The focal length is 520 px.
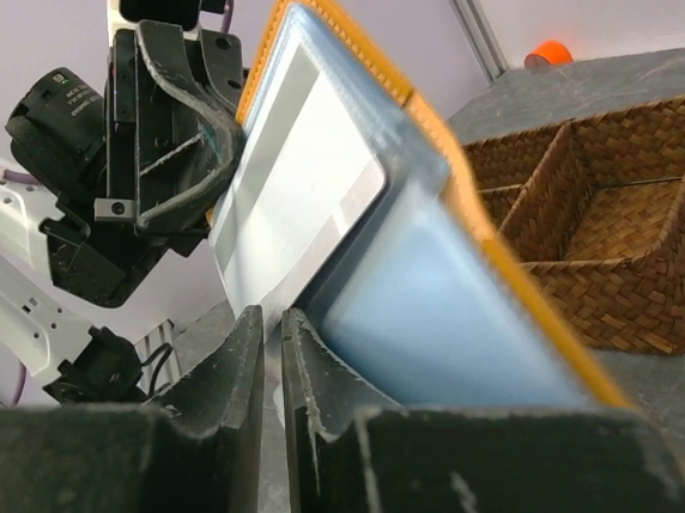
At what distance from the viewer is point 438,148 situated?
0.115 metres

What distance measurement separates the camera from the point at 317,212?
0.130 m

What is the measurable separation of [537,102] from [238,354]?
0.724 m

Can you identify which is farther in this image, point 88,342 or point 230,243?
point 88,342

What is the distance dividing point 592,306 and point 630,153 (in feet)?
0.623

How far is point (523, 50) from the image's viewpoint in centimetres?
88.3

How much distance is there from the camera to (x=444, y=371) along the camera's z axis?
0.107 meters

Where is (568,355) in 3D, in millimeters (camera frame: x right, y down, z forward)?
(38, 17, 94)

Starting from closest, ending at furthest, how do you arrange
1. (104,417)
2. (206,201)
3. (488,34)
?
(104,417)
(206,201)
(488,34)

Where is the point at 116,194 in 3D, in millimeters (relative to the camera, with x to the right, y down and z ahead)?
(-106, -29, 231)

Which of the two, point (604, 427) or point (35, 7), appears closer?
point (604, 427)

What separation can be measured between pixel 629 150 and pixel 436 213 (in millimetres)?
434

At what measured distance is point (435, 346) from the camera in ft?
0.354

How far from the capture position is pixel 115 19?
25.3 cm

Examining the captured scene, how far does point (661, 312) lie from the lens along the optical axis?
0.330m

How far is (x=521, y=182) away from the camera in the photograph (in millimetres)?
542

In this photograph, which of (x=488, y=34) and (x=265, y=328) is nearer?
(x=265, y=328)

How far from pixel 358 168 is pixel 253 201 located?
0.052m

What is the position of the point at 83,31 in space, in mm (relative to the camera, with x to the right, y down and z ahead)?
(-365, -318, 686)

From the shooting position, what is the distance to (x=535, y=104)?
72.9 cm

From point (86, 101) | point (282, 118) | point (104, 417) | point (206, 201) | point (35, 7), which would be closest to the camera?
point (104, 417)

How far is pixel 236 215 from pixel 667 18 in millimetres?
700

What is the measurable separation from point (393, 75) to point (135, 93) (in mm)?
156
